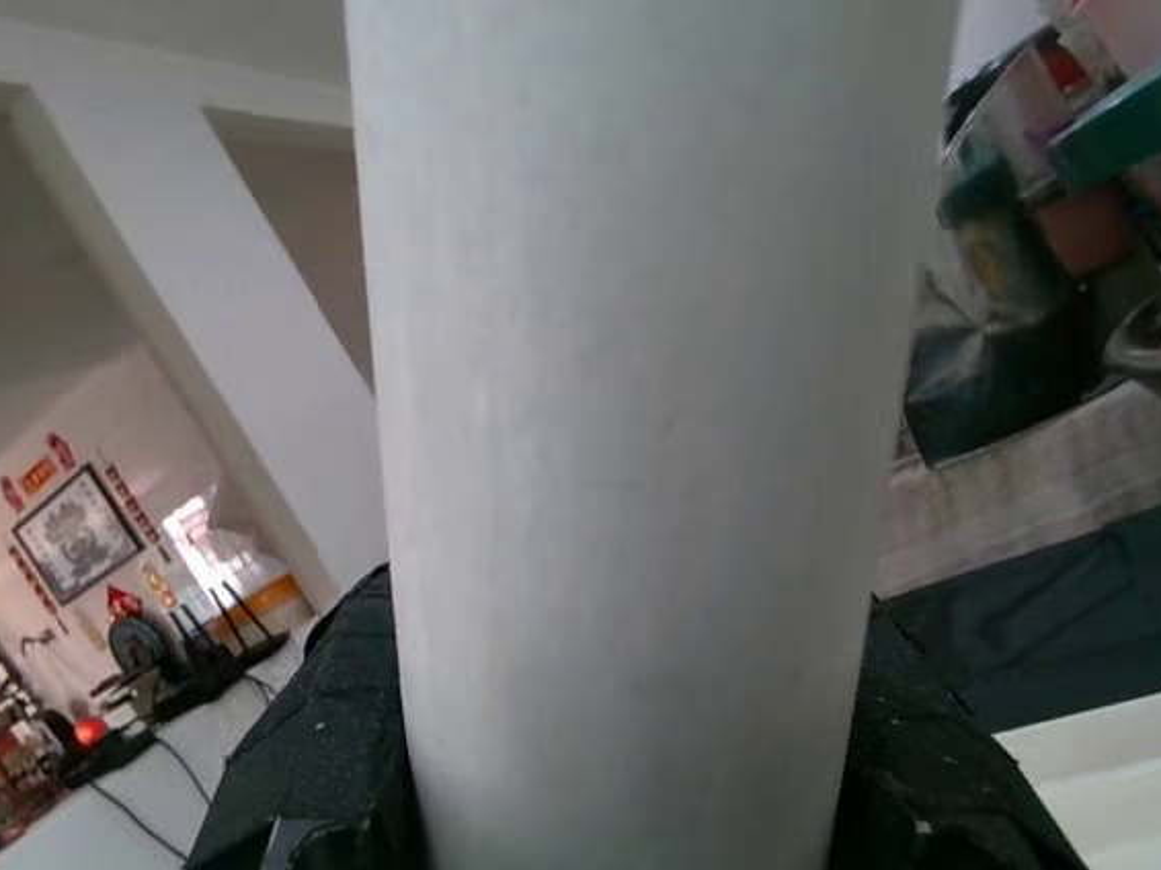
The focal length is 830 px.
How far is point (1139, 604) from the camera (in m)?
0.527
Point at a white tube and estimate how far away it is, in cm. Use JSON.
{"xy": [645, 210], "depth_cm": 5.1}
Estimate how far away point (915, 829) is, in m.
0.058
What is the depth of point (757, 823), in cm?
5.9
